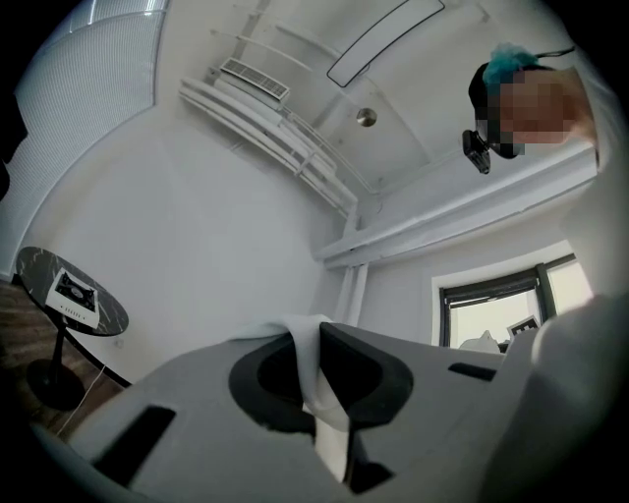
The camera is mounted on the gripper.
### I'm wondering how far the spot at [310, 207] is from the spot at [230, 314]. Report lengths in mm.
~1661 mm

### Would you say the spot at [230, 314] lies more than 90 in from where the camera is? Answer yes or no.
no

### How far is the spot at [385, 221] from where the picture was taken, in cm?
~107.8 cm

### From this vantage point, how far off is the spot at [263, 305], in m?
~1.358 m

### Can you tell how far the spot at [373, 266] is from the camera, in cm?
~168.7 cm

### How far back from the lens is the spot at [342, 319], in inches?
~53.0 in

